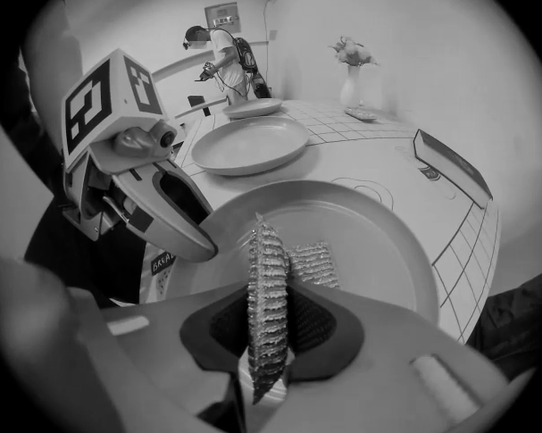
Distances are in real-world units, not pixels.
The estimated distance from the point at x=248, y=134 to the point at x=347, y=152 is 24.1 centimetres.
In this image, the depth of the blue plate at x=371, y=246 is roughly 12.5 centimetres.
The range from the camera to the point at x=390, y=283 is 10.0 centimetres.
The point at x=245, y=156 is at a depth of 25.3 centimetres.
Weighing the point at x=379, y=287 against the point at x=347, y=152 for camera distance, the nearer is the point at x=379, y=287.
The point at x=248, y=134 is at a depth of 31.3 centimetres.
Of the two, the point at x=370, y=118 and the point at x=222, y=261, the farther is the point at x=370, y=118.
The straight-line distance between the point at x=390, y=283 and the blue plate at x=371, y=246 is 4.4 centimetres.
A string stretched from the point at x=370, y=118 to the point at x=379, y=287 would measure 54.5 centimetres.
